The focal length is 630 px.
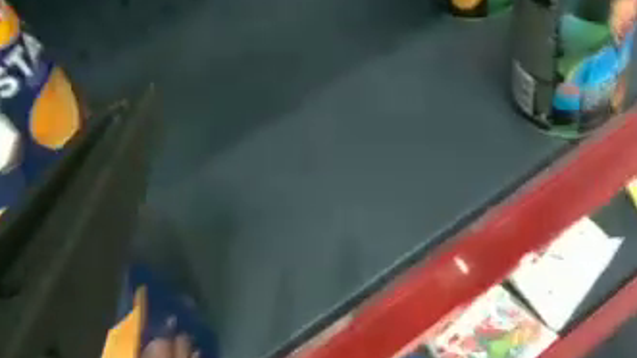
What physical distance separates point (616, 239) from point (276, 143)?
507 millimetres

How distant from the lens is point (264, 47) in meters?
0.471

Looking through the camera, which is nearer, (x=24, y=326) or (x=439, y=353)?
(x=24, y=326)

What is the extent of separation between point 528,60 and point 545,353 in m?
0.470

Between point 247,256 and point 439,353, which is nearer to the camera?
point 247,256

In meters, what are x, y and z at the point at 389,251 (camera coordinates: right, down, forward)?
(0.041, 0.041, 0.353)

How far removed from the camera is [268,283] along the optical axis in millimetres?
362

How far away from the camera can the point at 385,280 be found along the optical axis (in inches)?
13.61

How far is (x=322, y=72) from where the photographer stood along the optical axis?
1.450 ft

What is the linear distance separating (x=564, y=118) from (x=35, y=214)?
31.4 centimetres

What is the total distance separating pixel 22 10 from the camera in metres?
0.453

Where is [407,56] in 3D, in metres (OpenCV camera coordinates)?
(0.062, -0.084, 0.430)

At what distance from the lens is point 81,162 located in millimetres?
105

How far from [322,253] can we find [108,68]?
0.828 feet

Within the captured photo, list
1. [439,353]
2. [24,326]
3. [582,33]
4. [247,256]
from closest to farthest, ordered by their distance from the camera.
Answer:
[24,326]
[582,33]
[247,256]
[439,353]

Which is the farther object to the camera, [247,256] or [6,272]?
[247,256]

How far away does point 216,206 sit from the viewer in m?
0.401

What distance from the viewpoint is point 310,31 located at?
467mm

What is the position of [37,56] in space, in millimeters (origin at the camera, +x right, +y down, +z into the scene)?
(-149, -65, 342)

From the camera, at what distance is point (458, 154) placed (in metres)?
0.376

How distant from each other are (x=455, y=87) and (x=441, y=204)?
89 millimetres

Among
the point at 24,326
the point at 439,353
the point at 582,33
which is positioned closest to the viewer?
the point at 24,326

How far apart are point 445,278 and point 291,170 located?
0.388ft
